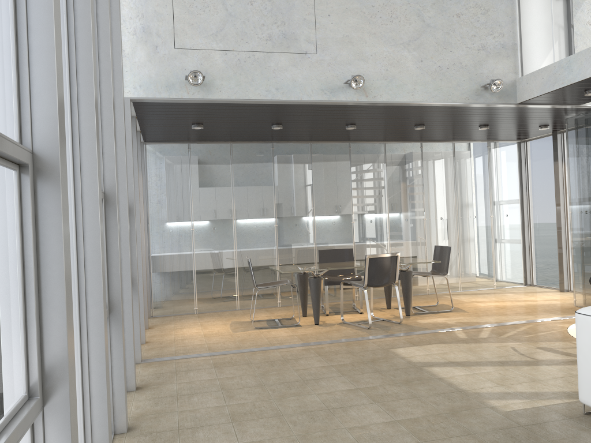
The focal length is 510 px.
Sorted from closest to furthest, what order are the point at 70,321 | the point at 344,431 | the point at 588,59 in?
the point at 70,321, the point at 344,431, the point at 588,59

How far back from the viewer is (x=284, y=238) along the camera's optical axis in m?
8.36

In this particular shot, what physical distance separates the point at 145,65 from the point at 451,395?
4.20m

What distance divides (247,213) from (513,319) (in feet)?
13.7

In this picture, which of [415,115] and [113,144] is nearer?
[113,144]

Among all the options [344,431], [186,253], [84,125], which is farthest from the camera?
[186,253]

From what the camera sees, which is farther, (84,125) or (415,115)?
(415,115)

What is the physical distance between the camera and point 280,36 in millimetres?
5579

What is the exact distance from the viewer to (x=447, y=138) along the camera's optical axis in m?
8.82

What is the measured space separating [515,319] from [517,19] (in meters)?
3.74

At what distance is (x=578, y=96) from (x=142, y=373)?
5.70 metres

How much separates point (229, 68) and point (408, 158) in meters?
4.42

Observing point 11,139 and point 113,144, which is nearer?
point 11,139

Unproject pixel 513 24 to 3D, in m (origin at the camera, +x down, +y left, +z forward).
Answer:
(-2.42, -2.68, 6.29)

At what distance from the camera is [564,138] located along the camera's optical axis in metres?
8.57

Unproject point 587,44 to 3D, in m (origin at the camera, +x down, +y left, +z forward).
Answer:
(-2.26, -3.74, 6.55)

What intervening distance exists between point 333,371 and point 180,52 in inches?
139

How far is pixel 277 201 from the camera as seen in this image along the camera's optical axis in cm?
834

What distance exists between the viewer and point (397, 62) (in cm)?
591

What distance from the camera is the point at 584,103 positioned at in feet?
21.1

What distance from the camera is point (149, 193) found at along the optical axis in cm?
791

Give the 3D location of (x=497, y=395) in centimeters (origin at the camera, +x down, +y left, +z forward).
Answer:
(129, -150, 381)

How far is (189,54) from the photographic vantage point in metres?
5.34
